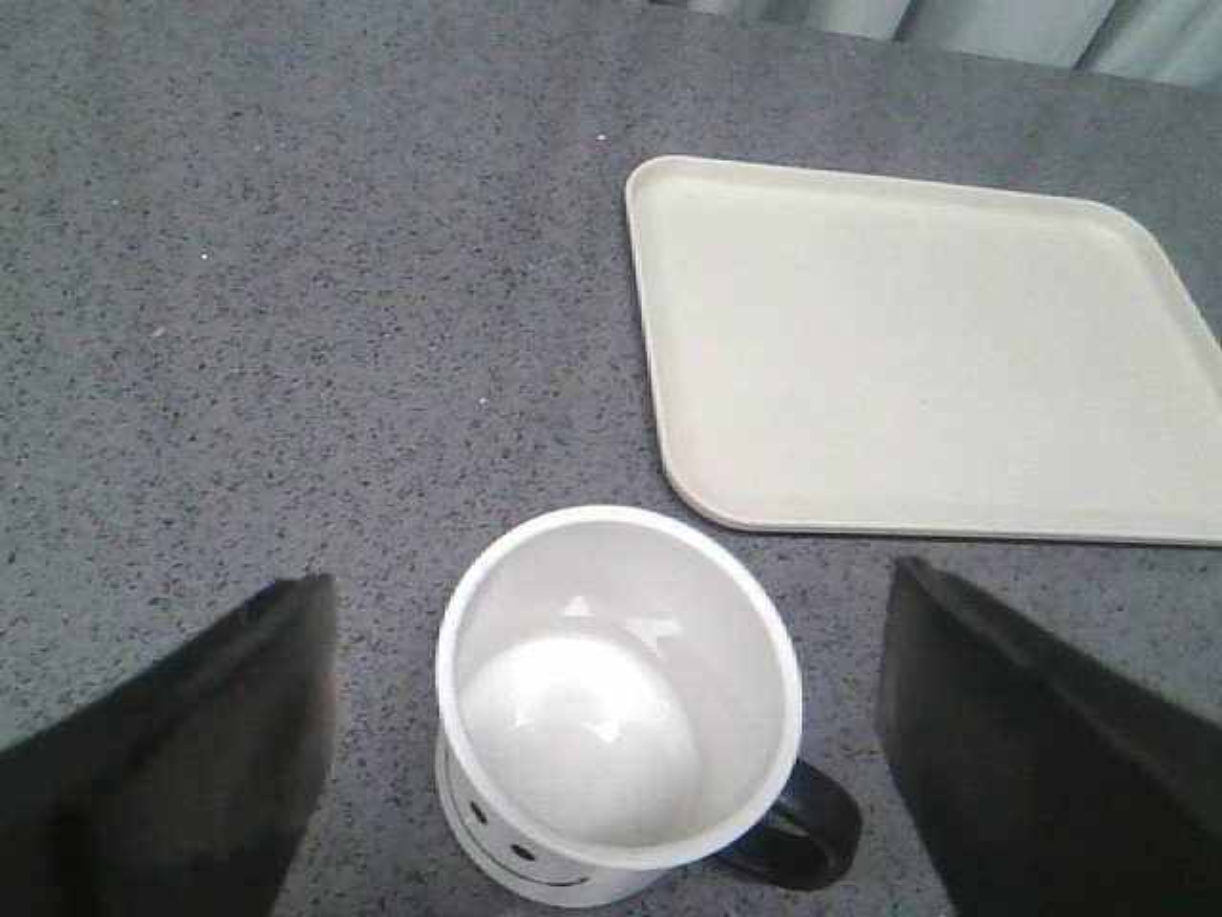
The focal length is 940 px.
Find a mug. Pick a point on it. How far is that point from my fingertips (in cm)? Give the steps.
Where the fingertips would meet: pixel (610, 688), depth ≈ 11.6 cm
Mug: pixel (621, 686), depth ≈ 32.3 cm
Forward = object depth − fingertip depth = 32.3 − 11.6 = 20.7 cm
Right of the fingertips ≈ 0.3 cm
Down from the fingertips ≈ 5.8 cm
Total distance = √(forward² + right² + down²) = √(20.7² + 0.3² + 5.8²) = 21.5 cm
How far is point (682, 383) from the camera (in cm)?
40.9
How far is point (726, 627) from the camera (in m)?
0.276
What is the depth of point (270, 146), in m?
0.439
